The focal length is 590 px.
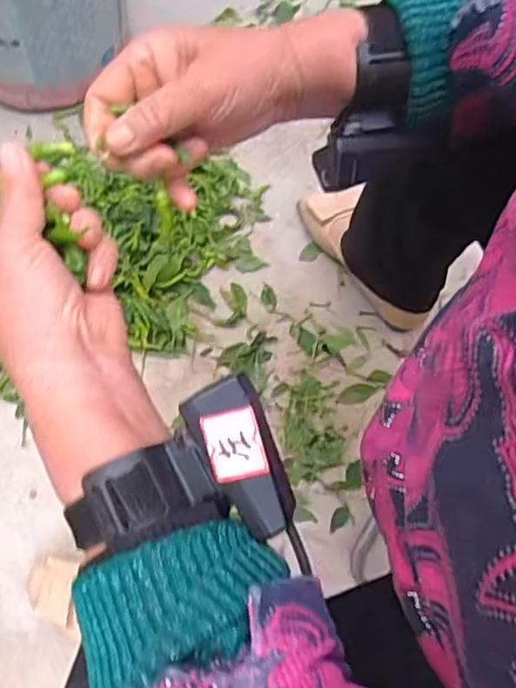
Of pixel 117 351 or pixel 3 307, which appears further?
pixel 117 351

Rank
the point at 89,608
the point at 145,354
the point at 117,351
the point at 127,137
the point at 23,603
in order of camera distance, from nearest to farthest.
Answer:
the point at 89,608 → the point at 117,351 → the point at 127,137 → the point at 23,603 → the point at 145,354

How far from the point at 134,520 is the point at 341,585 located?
1.841ft

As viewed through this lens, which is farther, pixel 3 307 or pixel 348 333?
pixel 348 333

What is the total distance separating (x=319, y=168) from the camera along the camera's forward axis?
39.1 cm

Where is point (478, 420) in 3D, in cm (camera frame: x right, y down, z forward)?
(7.5, 2.7, 22.5)

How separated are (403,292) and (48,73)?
57.4 cm

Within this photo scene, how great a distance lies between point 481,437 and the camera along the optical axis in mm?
219

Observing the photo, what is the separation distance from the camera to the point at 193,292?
0.833 meters

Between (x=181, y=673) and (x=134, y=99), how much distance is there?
288mm

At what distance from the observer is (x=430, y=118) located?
14.90 inches

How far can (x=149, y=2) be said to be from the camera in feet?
3.057

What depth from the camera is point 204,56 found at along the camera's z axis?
315 mm

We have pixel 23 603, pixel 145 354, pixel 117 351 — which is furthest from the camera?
pixel 145 354

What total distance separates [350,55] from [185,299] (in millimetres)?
517

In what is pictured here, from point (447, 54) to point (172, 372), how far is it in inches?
21.40

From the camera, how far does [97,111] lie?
0.325m

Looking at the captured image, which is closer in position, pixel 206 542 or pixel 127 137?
pixel 206 542

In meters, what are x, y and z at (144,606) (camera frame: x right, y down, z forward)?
(-0.045, 0.100, 0.220)

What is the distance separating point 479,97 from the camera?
369 millimetres

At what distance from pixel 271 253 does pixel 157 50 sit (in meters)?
0.556

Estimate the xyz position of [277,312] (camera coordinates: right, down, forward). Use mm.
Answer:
(19, -44, 850)

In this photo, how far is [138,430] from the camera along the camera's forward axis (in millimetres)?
262
